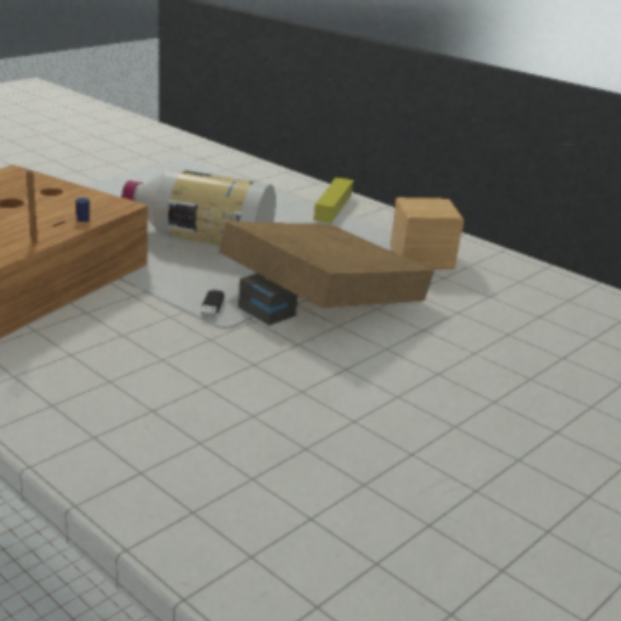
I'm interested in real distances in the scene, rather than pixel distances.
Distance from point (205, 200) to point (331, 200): 7 inches
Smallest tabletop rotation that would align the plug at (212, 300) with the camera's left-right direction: 84 degrees
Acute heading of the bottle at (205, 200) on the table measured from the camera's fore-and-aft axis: 77 degrees
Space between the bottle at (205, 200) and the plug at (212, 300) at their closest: 3 inches
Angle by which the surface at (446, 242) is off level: 90 degrees
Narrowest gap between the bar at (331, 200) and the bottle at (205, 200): 3 inches
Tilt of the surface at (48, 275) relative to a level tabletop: 90 degrees
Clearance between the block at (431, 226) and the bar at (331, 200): 3 inches
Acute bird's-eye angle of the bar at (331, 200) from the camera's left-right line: 75 degrees
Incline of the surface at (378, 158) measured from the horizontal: 90 degrees
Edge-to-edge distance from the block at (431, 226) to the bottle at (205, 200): 5 inches
